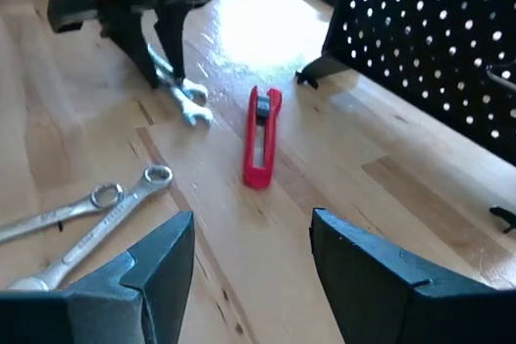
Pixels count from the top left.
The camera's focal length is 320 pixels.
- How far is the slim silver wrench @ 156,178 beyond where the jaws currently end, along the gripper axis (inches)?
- about 5.5 inches
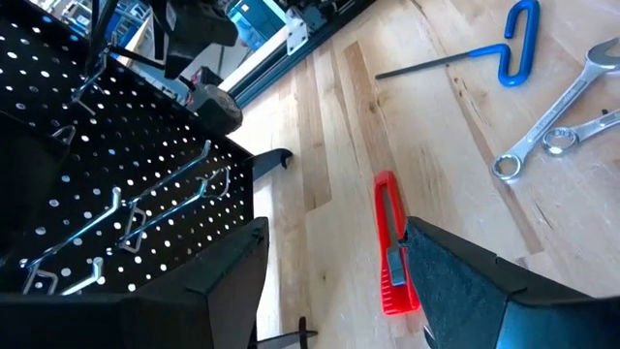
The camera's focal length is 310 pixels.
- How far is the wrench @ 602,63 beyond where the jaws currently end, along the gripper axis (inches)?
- about 6.5 inches
